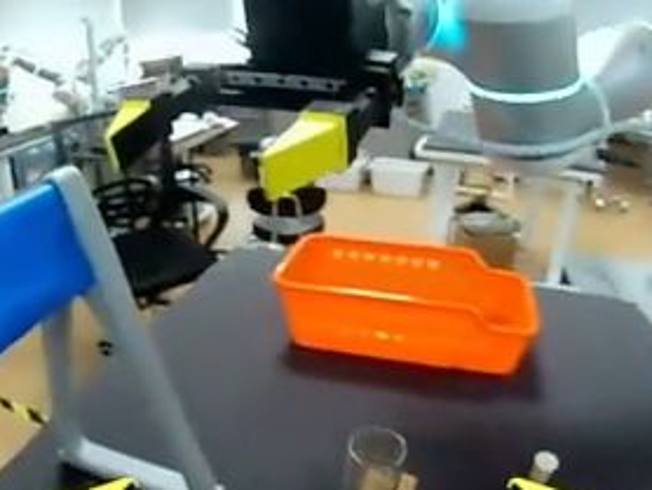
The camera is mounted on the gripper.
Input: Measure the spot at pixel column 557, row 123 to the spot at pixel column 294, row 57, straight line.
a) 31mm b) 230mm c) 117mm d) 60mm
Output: b
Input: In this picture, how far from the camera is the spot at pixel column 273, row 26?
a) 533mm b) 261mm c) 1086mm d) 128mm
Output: b
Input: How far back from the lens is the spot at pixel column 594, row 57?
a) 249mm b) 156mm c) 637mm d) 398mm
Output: d
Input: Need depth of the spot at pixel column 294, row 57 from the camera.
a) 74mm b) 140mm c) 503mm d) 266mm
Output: d
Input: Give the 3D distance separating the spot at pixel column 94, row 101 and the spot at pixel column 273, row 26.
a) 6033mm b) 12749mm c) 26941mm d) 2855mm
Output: d
